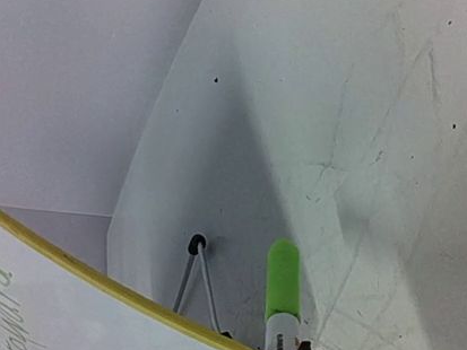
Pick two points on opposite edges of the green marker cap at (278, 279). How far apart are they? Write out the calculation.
Real span ≈ 1.1 cm
Edges: (267, 279), (300, 279)
Span in pixels = 300 - 267 = 33 px
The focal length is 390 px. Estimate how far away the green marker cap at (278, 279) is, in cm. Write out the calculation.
Distance = focal length * real span / span in pixels = 390 * 1.1 / 33 = 13.0 cm
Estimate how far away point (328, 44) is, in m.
0.20
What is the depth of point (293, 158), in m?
0.22
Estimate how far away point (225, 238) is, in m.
0.28
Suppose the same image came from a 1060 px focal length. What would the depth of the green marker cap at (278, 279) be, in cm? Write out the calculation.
Distance = focal length * real span / span in pixels = 1060 * 1.1 / 33 = 35.3 cm
